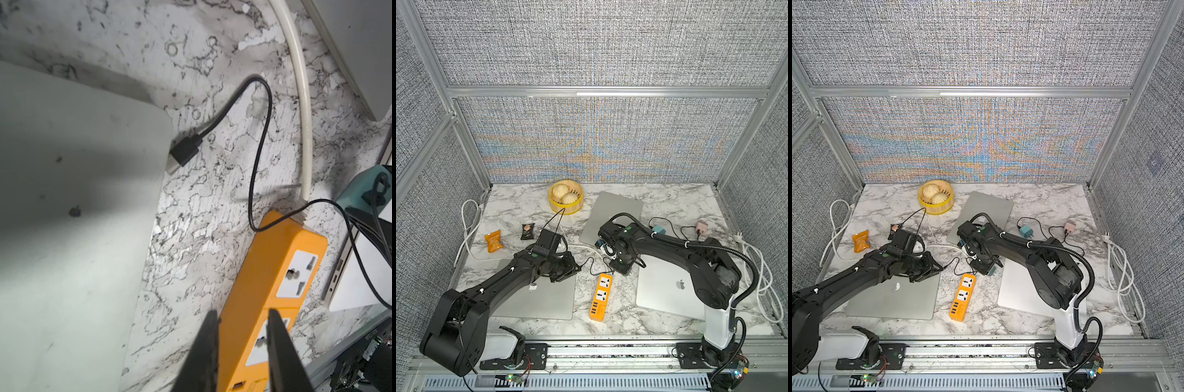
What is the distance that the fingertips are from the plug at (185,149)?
I'd put it at 7.7 cm.
